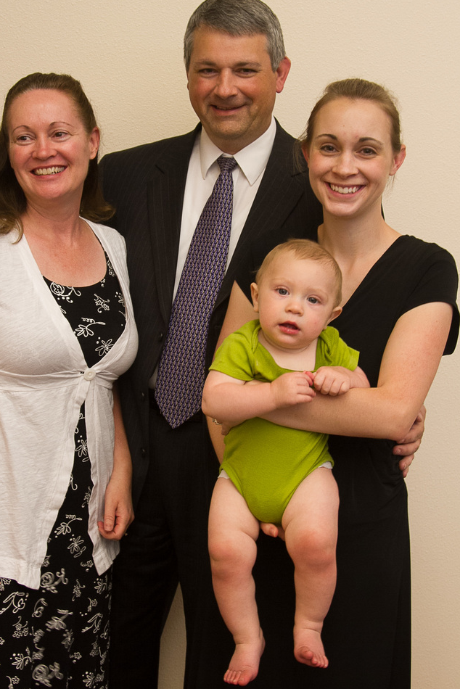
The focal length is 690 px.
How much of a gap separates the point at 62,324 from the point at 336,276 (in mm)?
656

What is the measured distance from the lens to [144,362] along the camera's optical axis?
6.13ft

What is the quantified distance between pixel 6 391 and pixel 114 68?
51.0 inches

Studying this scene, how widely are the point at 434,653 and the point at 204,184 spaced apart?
1863 mm

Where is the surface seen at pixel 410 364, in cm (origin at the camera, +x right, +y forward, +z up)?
(36, 139, -4)

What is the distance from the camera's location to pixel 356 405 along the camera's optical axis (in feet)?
4.49

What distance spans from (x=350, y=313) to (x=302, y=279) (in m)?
0.19

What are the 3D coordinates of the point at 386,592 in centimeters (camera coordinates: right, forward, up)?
(34, 153, -54)

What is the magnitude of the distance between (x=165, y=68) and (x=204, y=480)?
142 cm

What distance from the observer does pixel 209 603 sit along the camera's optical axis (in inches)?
65.1

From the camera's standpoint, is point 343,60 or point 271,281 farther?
point 343,60

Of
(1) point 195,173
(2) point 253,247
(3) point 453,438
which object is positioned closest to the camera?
(2) point 253,247

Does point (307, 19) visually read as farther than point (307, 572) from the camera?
Yes

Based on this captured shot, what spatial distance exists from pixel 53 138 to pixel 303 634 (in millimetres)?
1276

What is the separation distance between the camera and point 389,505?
1.54 metres

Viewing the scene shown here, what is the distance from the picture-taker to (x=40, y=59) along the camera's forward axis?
2354 millimetres

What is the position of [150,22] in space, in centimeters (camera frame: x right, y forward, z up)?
(-27, 232, 110)

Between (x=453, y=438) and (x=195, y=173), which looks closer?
(x=195, y=173)

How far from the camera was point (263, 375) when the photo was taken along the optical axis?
4.63ft

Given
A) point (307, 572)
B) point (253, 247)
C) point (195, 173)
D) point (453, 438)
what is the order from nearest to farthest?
point (307, 572) → point (253, 247) → point (195, 173) → point (453, 438)

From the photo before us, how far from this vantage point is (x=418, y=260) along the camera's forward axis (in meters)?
1.49

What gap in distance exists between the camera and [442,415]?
96.1 inches

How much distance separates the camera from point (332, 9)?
2268 mm
